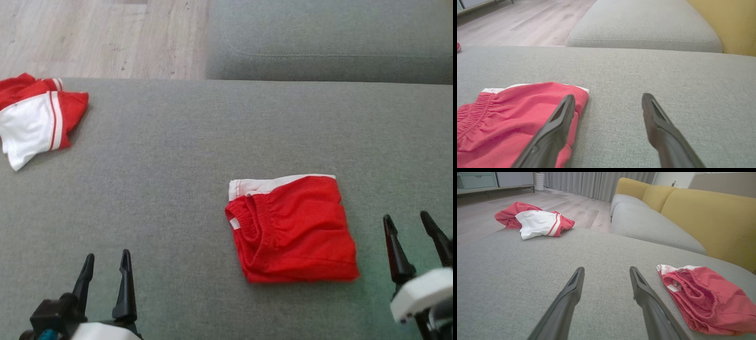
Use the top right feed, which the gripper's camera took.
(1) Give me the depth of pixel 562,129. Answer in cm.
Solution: 8.5 cm
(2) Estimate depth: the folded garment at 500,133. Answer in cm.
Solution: 17.5 cm
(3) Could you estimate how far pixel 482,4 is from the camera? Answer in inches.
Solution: 85.3 in
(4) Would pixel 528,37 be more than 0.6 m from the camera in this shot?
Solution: yes
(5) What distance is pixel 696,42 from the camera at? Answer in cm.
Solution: 53.6 cm
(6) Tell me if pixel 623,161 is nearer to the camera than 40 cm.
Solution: yes
